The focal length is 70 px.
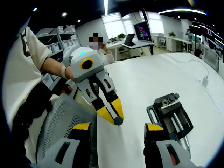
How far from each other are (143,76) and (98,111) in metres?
0.317

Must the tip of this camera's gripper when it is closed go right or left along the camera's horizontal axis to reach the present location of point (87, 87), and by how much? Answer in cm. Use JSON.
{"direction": "left", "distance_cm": 6.4}

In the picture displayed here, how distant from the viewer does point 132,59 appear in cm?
60.1

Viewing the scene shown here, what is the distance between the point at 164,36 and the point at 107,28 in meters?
3.028

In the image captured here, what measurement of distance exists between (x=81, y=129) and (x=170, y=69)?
1.715 feet

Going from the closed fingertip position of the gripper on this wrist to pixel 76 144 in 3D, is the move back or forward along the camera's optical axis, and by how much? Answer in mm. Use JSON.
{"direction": "back", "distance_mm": 77}

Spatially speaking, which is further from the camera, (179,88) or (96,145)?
(179,88)

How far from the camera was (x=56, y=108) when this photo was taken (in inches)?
6.50

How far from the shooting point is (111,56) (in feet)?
3.640

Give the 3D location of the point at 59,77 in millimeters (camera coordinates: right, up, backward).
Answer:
(-1107, 213, -1124)

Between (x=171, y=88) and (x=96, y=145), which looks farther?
(x=171, y=88)

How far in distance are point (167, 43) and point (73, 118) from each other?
4.224 m

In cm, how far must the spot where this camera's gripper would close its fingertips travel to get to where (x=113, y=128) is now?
11.3

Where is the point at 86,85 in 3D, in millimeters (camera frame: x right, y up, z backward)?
(-61, 7, -150)

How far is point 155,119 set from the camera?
0.197m

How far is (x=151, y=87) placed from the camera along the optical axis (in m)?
0.307

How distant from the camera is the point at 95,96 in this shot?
150 millimetres

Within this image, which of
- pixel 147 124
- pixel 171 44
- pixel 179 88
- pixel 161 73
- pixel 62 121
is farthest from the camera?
pixel 171 44

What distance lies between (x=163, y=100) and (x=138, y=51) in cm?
285.3

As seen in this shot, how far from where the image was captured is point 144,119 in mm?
210

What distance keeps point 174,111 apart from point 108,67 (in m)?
0.547

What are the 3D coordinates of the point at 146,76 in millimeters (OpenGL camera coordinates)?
(167, 69, -377)

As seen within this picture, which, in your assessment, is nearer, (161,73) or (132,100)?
(132,100)

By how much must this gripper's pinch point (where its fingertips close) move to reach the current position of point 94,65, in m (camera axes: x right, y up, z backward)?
(-0.043, 0.104, 0.000)

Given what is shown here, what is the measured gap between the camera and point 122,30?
10.067 ft

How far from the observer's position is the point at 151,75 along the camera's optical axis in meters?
0.371

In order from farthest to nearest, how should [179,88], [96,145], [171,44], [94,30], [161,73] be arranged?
[94,30] → [171,44] → [161,73] → [179,88] → [96,145]
